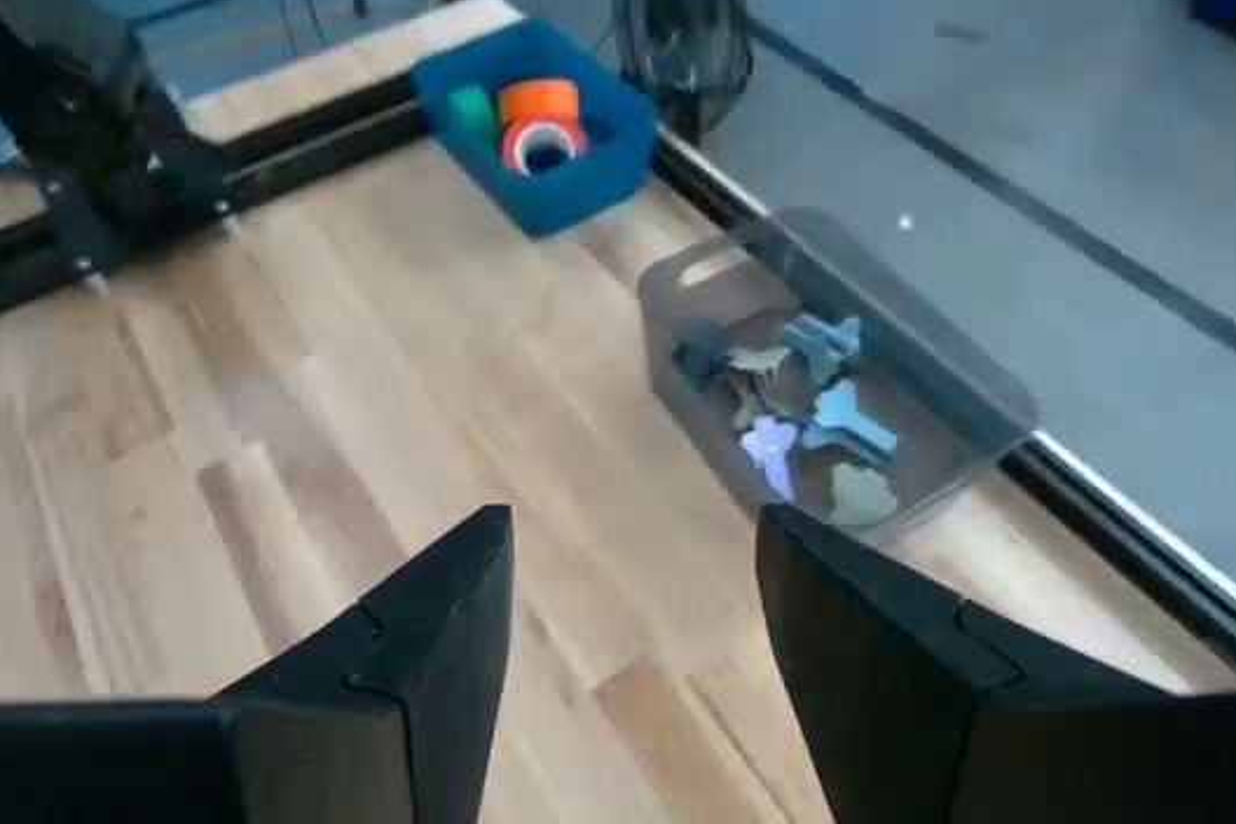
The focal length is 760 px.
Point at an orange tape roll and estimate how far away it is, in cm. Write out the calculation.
Pixel: (546, 97)
Opposite edges: (498, 104), (578, 96)
Size in the image = √((578 - 498)² + (104 - 96)²) = 80 px
Real size ≈ 6.0 cm
Depth = focal length · real size / size in the image = 760 · 6.0 / 80 = 57.0 cm
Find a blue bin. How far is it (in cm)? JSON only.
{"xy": [551, 200], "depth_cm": 56.0}
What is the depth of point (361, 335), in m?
0.539
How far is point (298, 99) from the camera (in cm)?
70.7
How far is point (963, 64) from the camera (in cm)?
218.9
